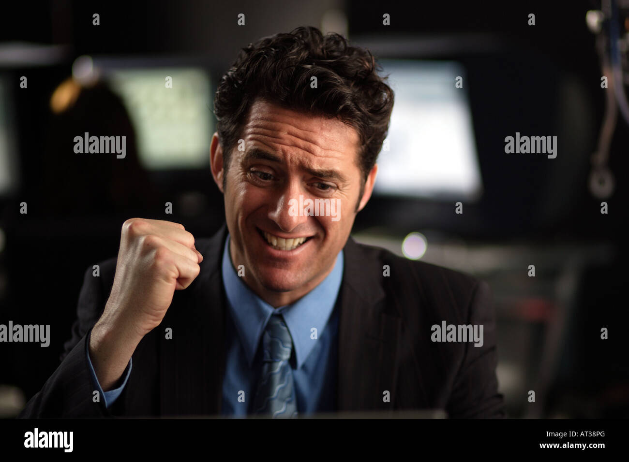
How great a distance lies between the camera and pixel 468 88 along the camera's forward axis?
2.10 metres

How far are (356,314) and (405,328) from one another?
64 millimetres

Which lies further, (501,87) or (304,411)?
(501,87)

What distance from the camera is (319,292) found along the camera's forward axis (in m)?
0.73

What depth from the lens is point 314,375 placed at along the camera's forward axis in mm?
720

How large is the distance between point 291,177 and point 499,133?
1431 millimetres

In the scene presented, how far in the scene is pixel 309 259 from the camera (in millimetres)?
690

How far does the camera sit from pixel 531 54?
2.01 m

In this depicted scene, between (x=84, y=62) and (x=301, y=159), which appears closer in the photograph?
(x=301, y=159)

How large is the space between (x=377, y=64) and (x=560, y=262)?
1454 mm

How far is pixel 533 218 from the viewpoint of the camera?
6.30 ft

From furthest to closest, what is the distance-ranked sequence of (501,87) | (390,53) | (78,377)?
1. (390,53)
2. (501,87)
3. (78,377)

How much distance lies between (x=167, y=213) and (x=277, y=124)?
17cm

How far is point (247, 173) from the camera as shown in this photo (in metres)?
0.65

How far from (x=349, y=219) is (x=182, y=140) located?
2273 mm

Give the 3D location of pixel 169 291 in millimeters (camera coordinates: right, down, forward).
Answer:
(-141, 59, 598)

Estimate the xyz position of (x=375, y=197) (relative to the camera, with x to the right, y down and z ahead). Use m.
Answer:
(0.23, -0.13, 2.33)

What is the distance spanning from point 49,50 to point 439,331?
228 cm

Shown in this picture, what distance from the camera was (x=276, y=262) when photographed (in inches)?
26.7

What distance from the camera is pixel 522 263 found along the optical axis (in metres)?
1.95

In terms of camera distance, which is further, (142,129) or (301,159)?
(142,129)

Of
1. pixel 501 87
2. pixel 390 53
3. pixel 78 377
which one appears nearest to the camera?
pixel 78 377

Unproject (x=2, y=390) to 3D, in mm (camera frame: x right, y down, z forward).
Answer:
(-502, 256, 991)
